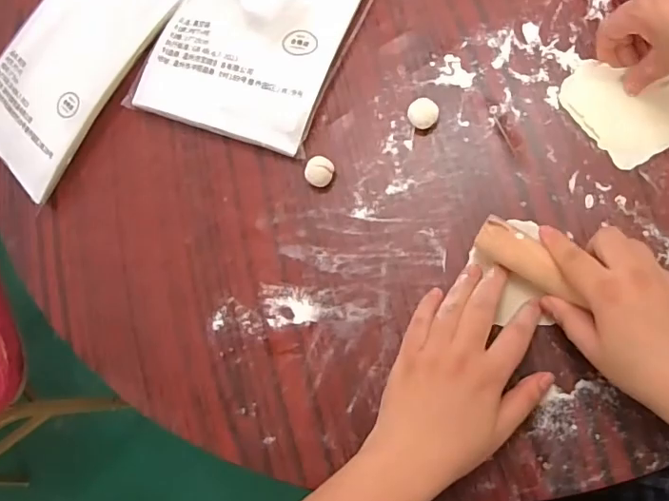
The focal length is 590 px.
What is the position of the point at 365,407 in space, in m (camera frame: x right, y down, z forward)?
(0.018, 0.111, 0.409)

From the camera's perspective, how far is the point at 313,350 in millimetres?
428

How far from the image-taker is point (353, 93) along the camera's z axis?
1.509 feet

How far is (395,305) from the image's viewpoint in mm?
423

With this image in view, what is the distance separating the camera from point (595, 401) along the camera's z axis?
383 millimetres

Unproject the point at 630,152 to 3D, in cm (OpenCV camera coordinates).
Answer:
(22.4, -7.4, 40.4)

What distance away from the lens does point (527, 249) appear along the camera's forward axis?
0.386m

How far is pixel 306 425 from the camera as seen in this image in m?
0.418

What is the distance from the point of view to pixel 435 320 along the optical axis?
383 mm

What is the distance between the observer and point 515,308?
15.65 inches

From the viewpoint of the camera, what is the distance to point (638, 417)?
37.2cm

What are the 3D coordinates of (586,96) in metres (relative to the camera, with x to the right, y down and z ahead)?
(0.197, -0.123, 0.423)
